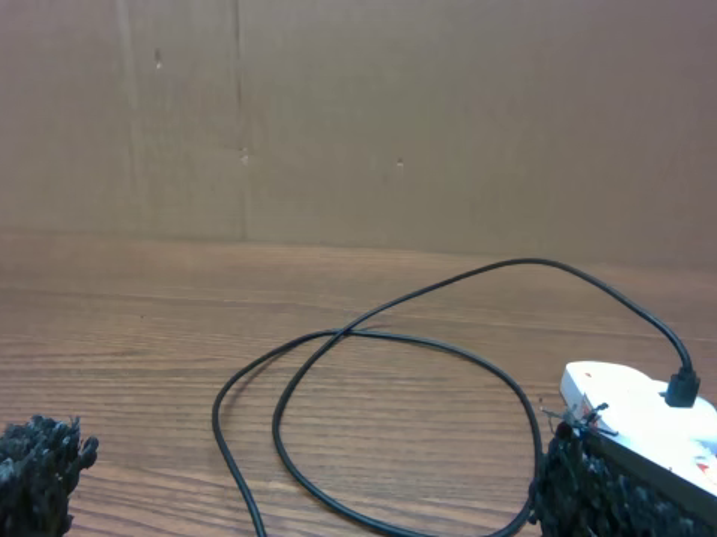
### what's the forward distance to the socket seen at (634, 412) from the fingertips along the tool axis
Answer in centimetres.
approximately 15.4 cm

### does the gripper need to shift left to line up with the socket seen at (634, 412)
no

